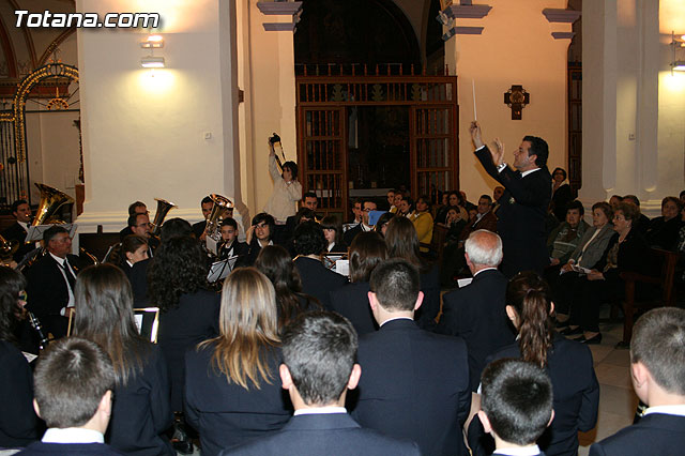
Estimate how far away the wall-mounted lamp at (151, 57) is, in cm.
747.3
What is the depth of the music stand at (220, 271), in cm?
512.9
